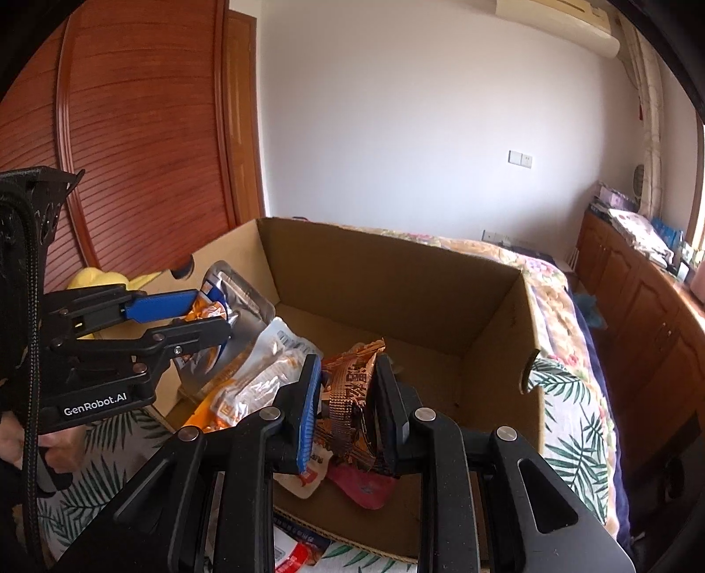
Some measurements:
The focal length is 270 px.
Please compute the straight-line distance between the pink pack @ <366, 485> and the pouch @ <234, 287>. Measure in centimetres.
17.4 centimetres.
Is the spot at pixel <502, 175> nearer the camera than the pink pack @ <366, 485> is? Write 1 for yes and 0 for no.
0
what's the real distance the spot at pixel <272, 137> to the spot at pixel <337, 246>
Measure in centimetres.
200.3 centimetres.
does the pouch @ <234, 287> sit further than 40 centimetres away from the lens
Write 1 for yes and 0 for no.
0
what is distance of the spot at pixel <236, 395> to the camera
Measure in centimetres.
21.1 centimetres.
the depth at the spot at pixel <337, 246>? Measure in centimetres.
28.1 centimetres.
